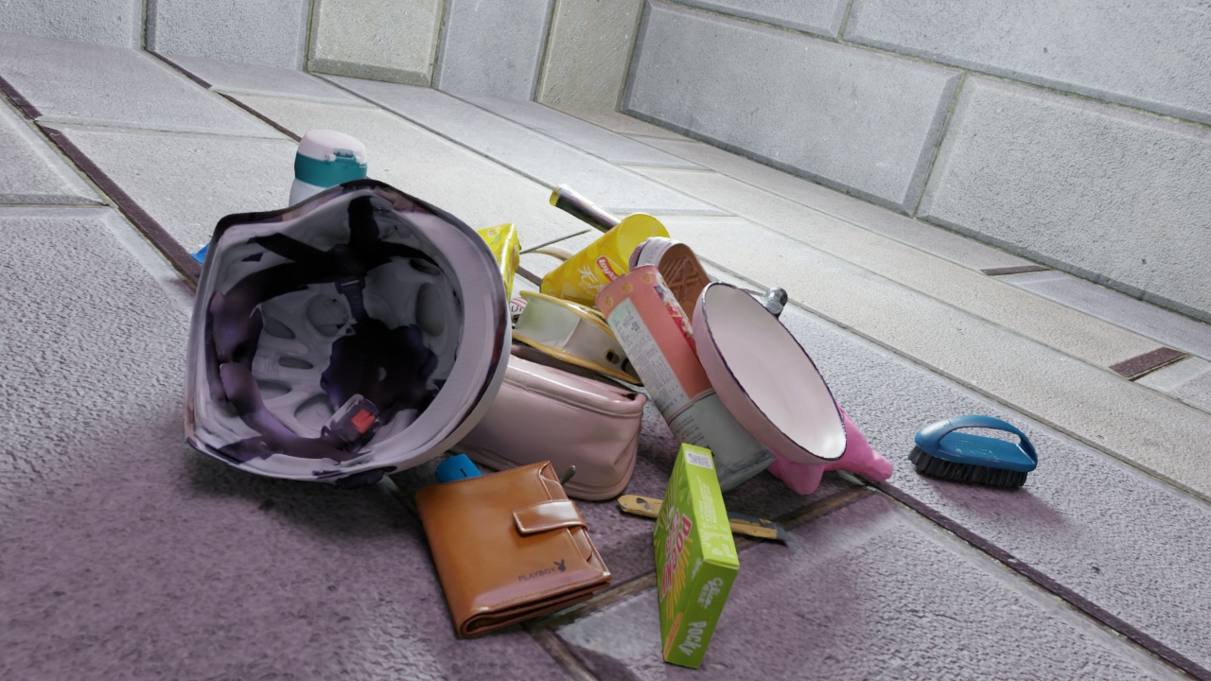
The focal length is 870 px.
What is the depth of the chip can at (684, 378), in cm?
79.8
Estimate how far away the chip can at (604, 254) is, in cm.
103.9
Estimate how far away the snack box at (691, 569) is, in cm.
62.5
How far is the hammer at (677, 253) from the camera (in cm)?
108.0
